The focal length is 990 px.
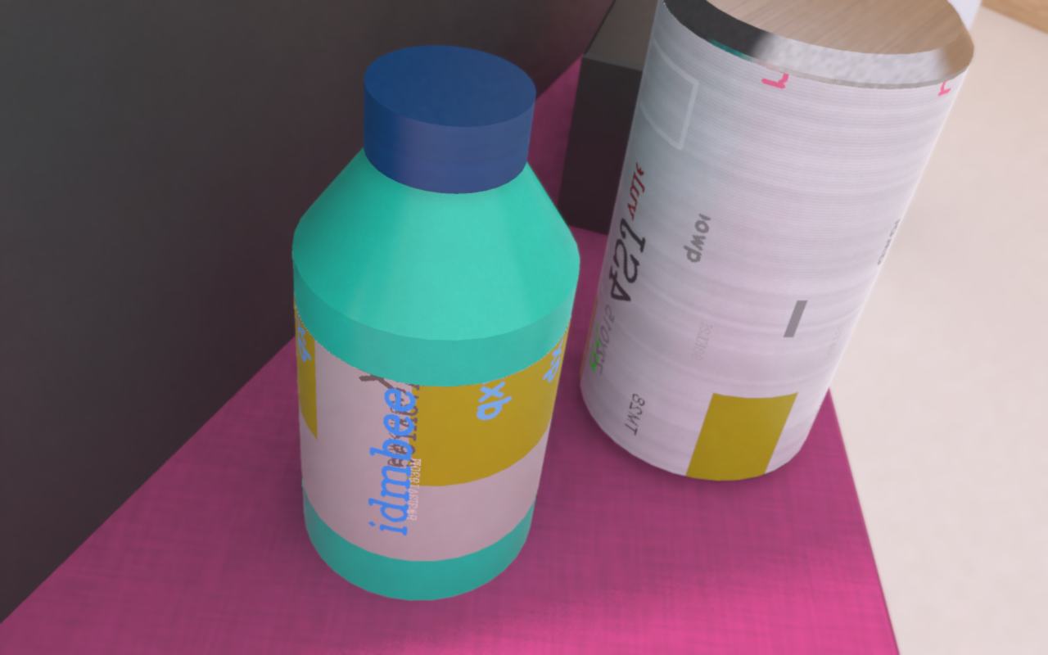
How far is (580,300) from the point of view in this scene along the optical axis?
31.6 cm

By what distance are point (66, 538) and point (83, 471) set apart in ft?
0.05

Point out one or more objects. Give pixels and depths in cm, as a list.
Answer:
- bottle [431,329]: 17.4 cm

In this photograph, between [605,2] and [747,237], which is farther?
[605,2]

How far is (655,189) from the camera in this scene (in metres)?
0.22

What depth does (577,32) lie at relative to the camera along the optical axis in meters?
0.43

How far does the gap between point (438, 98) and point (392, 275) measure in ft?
0.10

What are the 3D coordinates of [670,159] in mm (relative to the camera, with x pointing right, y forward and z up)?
(31, 211, 36)

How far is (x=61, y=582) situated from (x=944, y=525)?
140.5 cm

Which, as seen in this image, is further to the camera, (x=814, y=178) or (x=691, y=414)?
(x=691, y=414)

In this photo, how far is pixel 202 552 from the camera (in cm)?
22.8

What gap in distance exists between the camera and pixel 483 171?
0.17 meters

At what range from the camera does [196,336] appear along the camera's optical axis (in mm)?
239

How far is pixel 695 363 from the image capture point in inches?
9.20

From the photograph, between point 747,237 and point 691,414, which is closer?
point 747,237

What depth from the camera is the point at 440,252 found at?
0.17 meters

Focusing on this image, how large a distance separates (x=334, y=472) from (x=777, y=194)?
10.8 cm

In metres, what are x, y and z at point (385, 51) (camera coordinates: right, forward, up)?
(-0.039, 0.277, 0.077)
